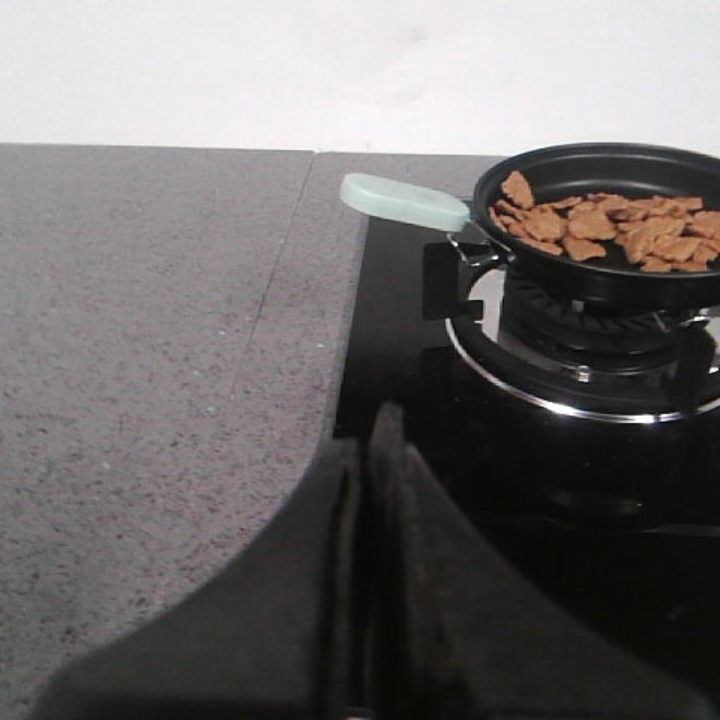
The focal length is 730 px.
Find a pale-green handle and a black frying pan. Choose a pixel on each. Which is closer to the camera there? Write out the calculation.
Pale-green handle: pixel (404, 203), depth ~ 33.6 cm
Black frying pan: pixel (639, 210), depth ~ 40.0 cm
Depths: 33.6 < 40.0
Closer to the camera: pale-green handle
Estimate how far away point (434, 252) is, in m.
0.403
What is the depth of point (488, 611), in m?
0.072
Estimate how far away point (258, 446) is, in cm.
37.1
